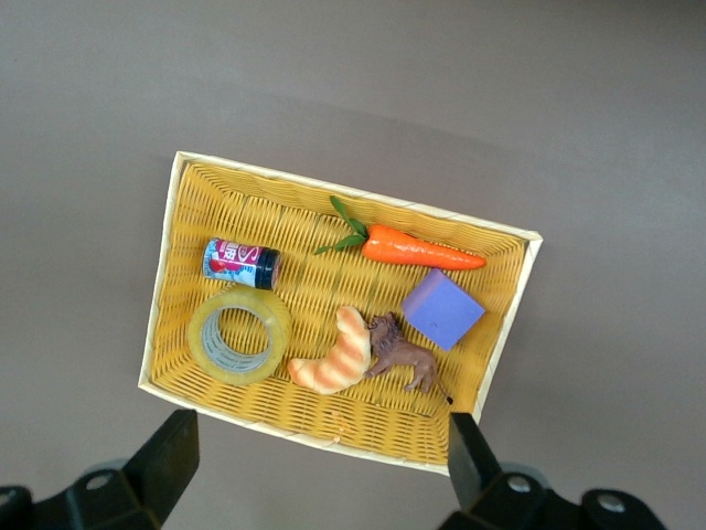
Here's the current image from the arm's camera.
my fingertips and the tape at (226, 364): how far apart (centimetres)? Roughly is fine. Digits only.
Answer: 38
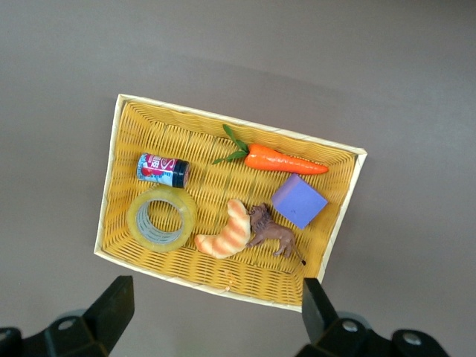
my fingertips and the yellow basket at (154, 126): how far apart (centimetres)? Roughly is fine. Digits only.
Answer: 39
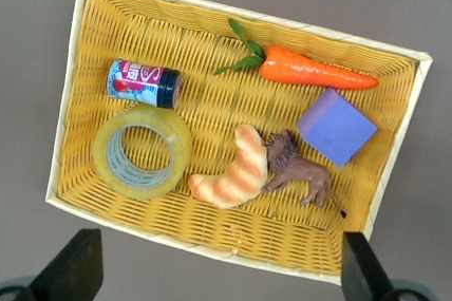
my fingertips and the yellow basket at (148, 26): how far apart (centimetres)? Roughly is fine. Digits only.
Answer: 39
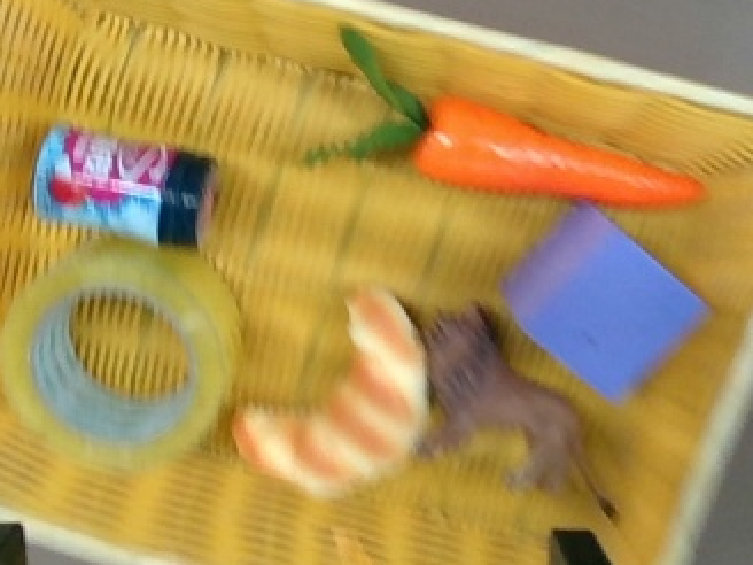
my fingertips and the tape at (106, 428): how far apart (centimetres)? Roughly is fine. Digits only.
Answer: 31
